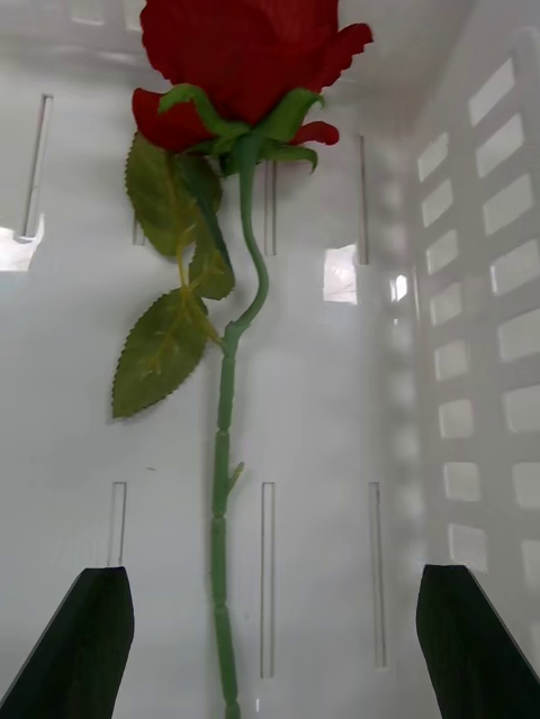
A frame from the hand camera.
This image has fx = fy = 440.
In this photo, of the slotted white plastic box at (484, 337) and point (378, 324), the more distant one is point (378, 324).
The z-distance from the camera to point (282, 193) is 8.6 in.
From the viewpoint of this photo, point (456, 471) is 7.3 in away.
